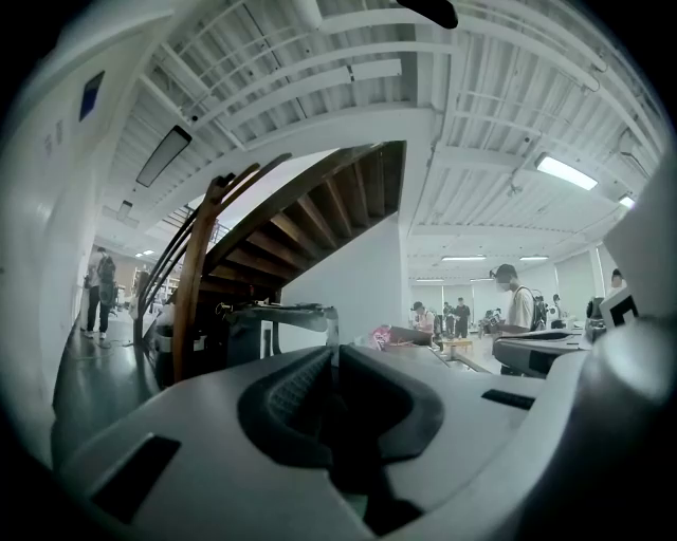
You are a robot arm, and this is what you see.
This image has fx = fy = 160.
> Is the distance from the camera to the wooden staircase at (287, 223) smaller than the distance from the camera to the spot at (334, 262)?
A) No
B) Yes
B) Yes
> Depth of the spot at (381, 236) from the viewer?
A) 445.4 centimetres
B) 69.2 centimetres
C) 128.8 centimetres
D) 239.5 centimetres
D) 239.5 centimetres
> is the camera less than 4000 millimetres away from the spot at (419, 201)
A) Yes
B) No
A) Yes
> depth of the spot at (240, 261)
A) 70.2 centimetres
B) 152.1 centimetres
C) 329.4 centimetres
B) 152.1 centimetres
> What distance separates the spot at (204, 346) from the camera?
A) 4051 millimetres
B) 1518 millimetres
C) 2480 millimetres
B) 1518 millimetres
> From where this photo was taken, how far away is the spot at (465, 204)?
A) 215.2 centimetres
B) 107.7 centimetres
A) 215.2 centimetres
